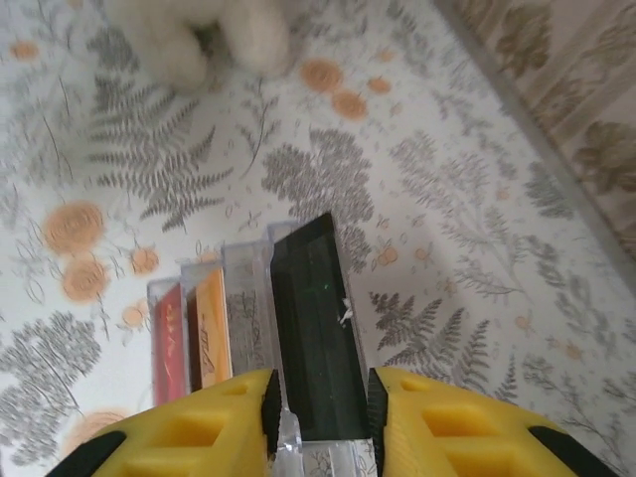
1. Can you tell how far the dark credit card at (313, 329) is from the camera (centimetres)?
16.4 cm
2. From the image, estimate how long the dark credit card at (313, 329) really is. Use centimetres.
9.1 cm
